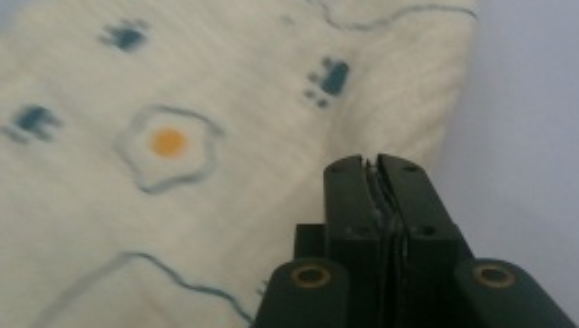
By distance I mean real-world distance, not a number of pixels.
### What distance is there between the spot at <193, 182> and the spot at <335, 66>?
Roughly 6.0 centimetres

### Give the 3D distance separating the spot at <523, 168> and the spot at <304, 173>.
Roughly 6.7 centimetres

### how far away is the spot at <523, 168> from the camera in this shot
Roughly 14.5 centimetres

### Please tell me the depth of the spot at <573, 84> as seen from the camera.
Roughly 15.7 centimetres

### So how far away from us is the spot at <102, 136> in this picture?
Roughly 16.5 centimetres

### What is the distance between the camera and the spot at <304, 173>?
Roughly 14.1 centimetres

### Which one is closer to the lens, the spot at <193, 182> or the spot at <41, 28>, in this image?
The spot at <193, 182>

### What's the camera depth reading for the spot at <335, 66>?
Roughly 16.3 centimetres

